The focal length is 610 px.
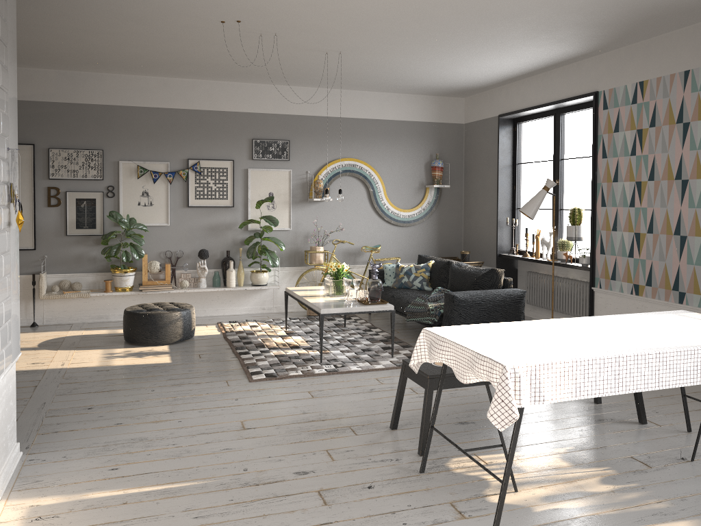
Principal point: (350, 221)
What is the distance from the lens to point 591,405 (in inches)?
173

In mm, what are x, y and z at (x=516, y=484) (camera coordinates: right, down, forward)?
(867, 1373, 3164)

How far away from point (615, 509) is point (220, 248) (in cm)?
580

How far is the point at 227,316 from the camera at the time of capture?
7.76m

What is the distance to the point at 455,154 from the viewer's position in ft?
29.0

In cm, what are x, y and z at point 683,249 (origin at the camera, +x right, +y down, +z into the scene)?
(290, 24, 527)

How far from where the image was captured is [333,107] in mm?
8220

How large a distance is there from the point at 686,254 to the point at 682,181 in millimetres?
632

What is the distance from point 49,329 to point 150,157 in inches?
90.6

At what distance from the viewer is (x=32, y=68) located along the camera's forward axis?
7026 mm

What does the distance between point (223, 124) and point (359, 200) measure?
6.86ft

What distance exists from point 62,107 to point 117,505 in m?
5.51

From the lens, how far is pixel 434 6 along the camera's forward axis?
15.5 feet

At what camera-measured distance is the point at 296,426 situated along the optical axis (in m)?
3.97

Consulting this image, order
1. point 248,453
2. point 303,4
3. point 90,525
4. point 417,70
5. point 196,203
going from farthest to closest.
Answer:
point 196,203
point 417,70
point 303,4
point 248,453
point 90,525

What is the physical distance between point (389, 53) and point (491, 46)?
1027 mm

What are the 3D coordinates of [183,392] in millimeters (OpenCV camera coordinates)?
(-1282, 1310, 4656)

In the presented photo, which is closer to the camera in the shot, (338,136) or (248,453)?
(248,453)

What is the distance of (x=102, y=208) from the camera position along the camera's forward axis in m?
7.30

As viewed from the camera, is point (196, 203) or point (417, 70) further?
point (196, 203)

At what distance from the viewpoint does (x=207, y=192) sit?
7.70 metres

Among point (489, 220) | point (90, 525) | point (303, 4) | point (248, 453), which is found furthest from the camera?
point (489, 220)

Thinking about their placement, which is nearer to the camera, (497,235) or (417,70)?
(417,70)
